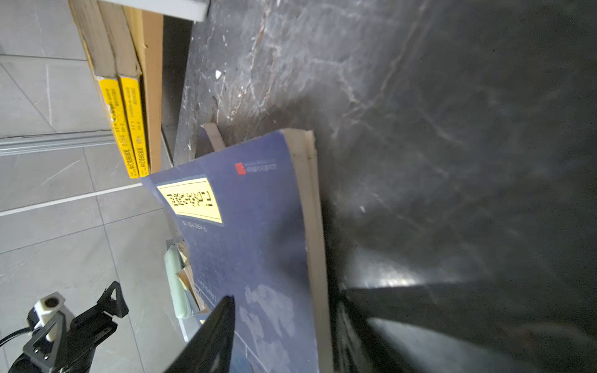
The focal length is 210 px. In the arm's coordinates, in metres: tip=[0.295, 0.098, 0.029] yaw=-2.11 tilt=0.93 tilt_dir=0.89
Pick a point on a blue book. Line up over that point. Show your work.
Blue book: at (241, 197)
Where the gripper would land: (285, 304)
Error right in the image ≈ -0.033 m
Error up in the image ≈ 0.038 m
Image right, in the arm's axes = (cos(yaw), sin(yaw)) = (cos(-2.11), sin(-2.11)) = (-0.513, -0.858)
Image up, in the arm's axes = (-sin(yaw), cos(yaw)) = (0.858, -0.513)
Move = error right * image right + error up * image up = -0.033 * (-0.513, -0.858) + 0.038 * (0.858, -0.513) = (0.050, 0.009) m
New position = tip + move = (0.295, 0.098) + (0.050, 0.009) = (0.345, 0.107) m
Length of the move = sqrt(0.050^2 + 0.009^2) = 0.051 m
Lined up to begin with (within 0.02 m)? 0.051 >= 0.02, so no
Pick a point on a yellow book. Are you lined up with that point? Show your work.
Yellow book: at (100, 56)
Where the gripper would land: (285, 304)
Error right in the image ≈ -0.151 m
Error up in the image ≈ 0.109 m
Image right, in the arm's axes = (cos(yaw), sin(yaw)) = (cos(-2.11), sin(-2.11)) = (-0.513, -0.858)
Image up, in the arm's axes = (-sin(yaw), cos(yaw)) = (0.858, -0.513)
Move = error right * image right + error up * image up = -0.151 * (-0.513, -0.858) + 0.109 * (0.858, -0.513) = (0.171, 0.074) m
New position = tip + move = (0.295, 0.098) + (0.171, 0.074) = (0.466, 0.172) m
Length of the move = sqrt(0.171^2 + 0.074^2) = 0.186 m
Lined up (within 0.02 m)? 0.186 >= 0.02, so no
